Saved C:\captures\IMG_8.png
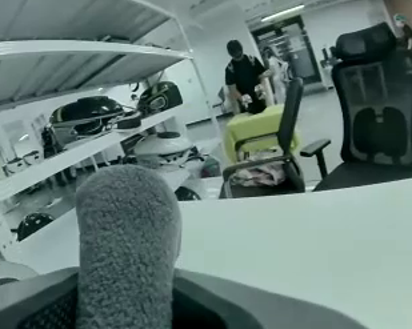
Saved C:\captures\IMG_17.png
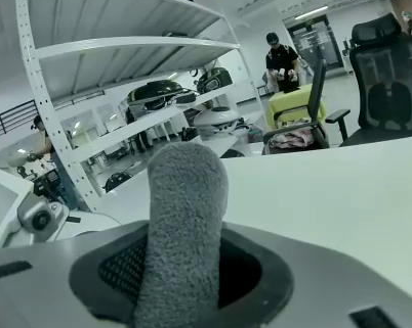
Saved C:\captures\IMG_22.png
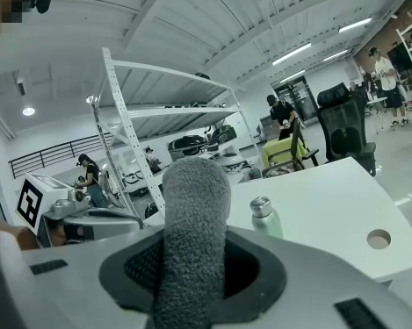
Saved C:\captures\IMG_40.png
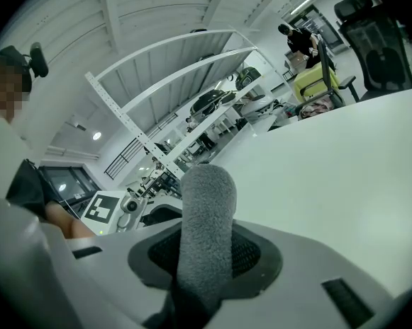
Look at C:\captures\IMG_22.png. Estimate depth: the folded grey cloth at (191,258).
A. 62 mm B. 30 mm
A. 62 mm
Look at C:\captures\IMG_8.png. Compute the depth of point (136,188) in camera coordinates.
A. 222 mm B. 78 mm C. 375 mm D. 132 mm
B. 78 mm
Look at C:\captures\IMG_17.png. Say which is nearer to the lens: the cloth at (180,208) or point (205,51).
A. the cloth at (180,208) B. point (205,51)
A. the cloth at (180,208)
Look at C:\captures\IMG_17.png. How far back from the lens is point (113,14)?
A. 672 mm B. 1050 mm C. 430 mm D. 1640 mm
A. 672 mm
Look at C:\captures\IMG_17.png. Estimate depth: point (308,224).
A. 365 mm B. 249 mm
B. 249 mm
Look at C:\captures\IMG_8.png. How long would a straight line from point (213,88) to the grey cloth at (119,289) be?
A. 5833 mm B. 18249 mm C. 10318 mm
A. 5833 mm
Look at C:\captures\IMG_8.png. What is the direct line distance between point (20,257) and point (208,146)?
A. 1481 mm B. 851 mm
A. 1481 mm
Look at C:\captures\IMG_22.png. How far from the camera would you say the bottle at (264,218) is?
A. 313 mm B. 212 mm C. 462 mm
A. 313 mm
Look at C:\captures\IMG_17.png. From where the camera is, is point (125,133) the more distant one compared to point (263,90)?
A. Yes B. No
B. No
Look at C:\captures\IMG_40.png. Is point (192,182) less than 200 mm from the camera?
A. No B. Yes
B. Yes
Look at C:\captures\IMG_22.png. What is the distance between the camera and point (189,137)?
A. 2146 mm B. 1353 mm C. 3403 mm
B. 1353 mm
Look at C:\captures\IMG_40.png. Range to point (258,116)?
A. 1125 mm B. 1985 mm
A. 1125 mm
